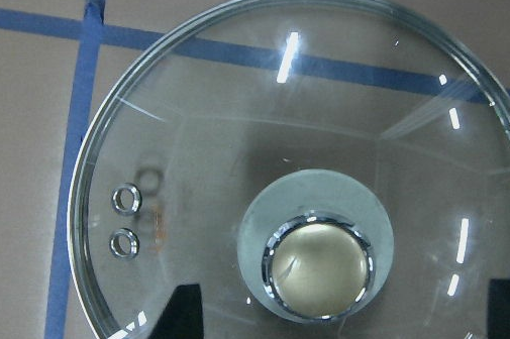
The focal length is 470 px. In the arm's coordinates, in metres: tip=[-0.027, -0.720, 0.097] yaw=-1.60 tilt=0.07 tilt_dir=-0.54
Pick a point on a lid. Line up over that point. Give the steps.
Lid: at (307, 154)
Where the gripper would land: (337, 280)
Error right in the picture ≈ -0.008 m
Error up in the picture ≈ 0.039 m
Picture right, in the arm's axes = (cos(yaw), sin(yaw)) = (cos(-1.60), sin(-1.60)) = (-0.029, -1.000)
Picture up, in the arm's axes = (-sin(yaw), cos(yaw)) = (1.000, -0.029)
Move = error right · picture right + error up · picture up = -0.008 · (-0.029, -1.000) + 0.039 · (1.000, -0.029) = (0.039, 0.007) m
New position = tip + move = (-0.027, -0.720) + (0.039, 0.007) = (0.012, -0.713) m
Distance to move = √(0.039² + 0.007²) = 0.040 m
Already lined up (within 0.02 m)? 0.040 ≥ 0.02, so no
